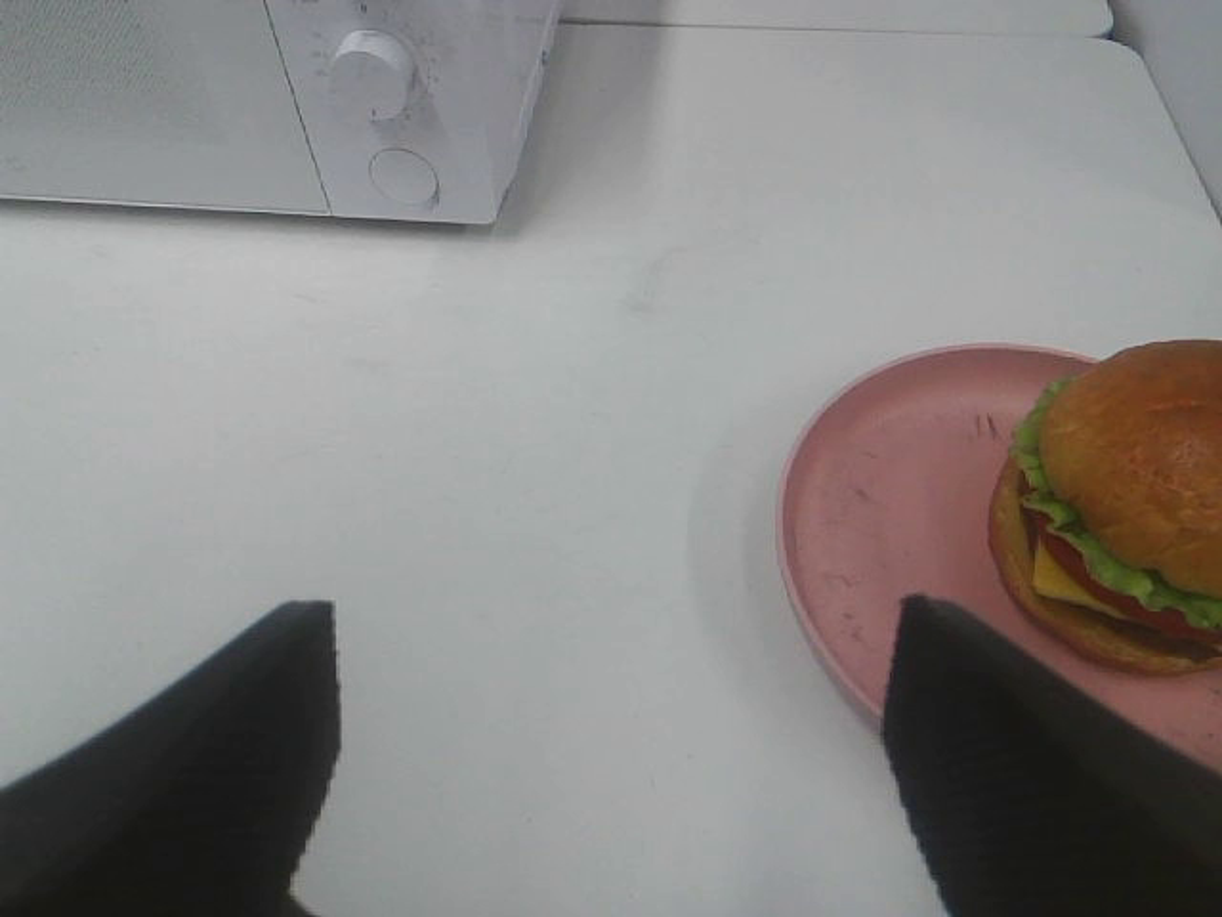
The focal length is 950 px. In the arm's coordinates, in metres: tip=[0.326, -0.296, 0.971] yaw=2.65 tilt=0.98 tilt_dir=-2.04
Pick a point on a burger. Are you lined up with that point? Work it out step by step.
Burger: pixel (1125, 501)
Where the gripper would land if lowered vertically: below the image
Gap right in the image: about 0.172 m
Gap up in the image: about 0.119 m
Image right, in the arm's axes = (cos(yaw), sin(yaw)) = (cos(2.65), sin(2.65)) = (-0.882, 0.472)
Image up, in the arm's axes = (-sin(yaw), cos(yaw)) = (-0.472, -0.882)
Move = gap right * image right + gap up * image up = 0.172 * (-0.882, 0.472) + 0.119 * (-0.472, -0.882) = (-0.208, -0.024) m
New position = tip + move = (0.326, -0.296) + (-0.208, -0.024) = (0.118, -0.320) m
Length of the move = sqrt((-0.208)^2 + (-0.024)^2) = 0.209 m
Lined up (within 0.02 m)? 0.209 >= 0.02, so no
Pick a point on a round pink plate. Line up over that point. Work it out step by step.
Round pink plate: pixel (898, 501)
Where the gripper would land if lowered vertically: below the image
Gap right in the image: about 0.124 m
Gap up in the image: about 0.169 m
Image right, in the arm's axes = (cos(yaw), sin(yaw)) = (cos(2.65), sin(2.65)) = (-0.882, 0.472)
Image up, in the arm's axes = (-sin(yaw), cos(yaw)) = (-0.472, -0.882)
Move = gap right * image right + gap up * image up = 0.124 * (-0.882, 0.472) + 0.169 * (-0.472, -0.882) = (-0.189, -0.091) m
New position = tip + move = (0.326, -0.296) + (-0.189, -0.091) = (0.137, -0.387) m
Length of the move = sqrt((-0.189)^2 + (-0.091)^2) = 0.210 m
Lined up before moving (within 0.02 m)? 0.210 >= 0.02, so no
